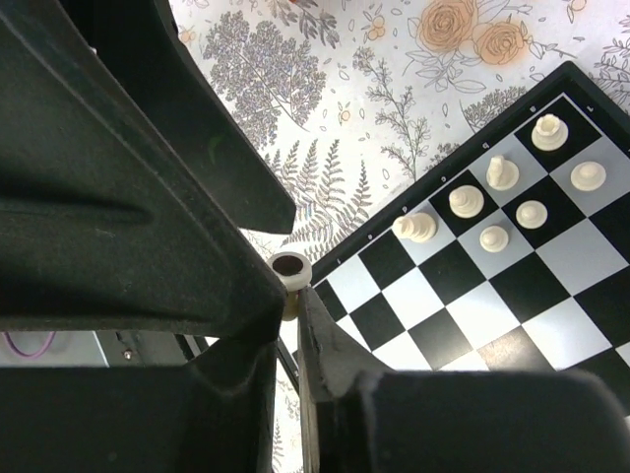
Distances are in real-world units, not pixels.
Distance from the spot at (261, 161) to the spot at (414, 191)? 0.164 metres
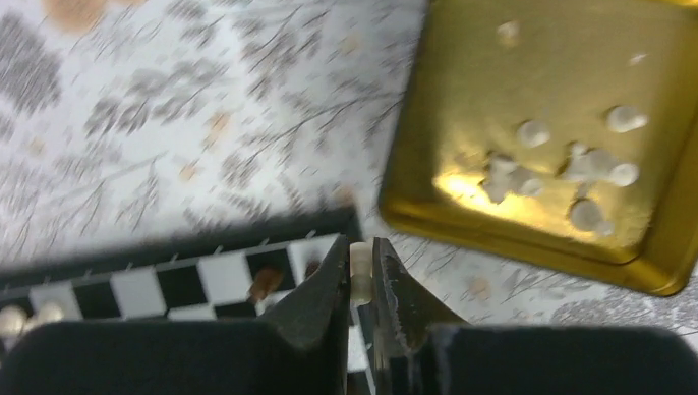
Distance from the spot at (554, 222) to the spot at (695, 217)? 0.073 metres
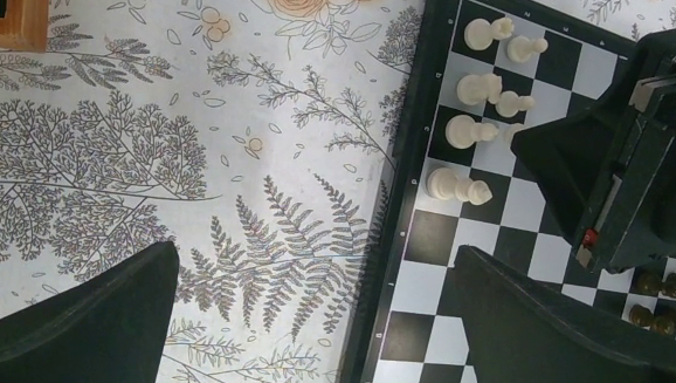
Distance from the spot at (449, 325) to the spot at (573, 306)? 0.233 metres
